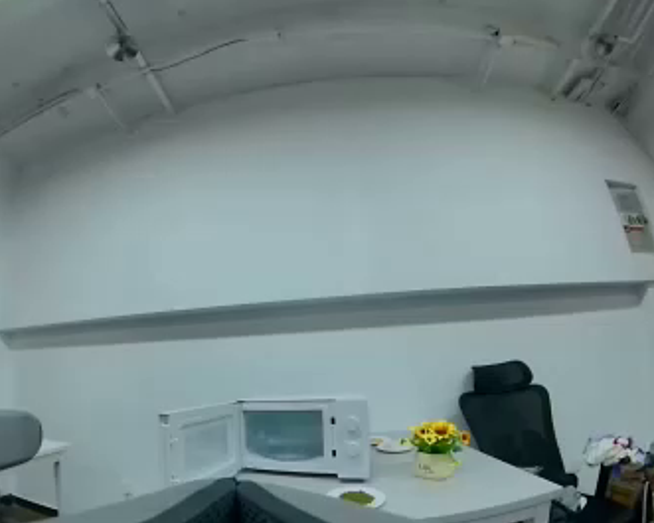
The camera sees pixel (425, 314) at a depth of 5.5 ft.
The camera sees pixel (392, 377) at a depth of 5.1 ft.
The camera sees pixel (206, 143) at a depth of 6.4 ft.
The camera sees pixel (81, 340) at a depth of 5.1 ft.
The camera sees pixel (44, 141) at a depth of 6.2 ft.
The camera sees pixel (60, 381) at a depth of 4.7 ft.
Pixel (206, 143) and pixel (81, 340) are 5.4 ft apart.
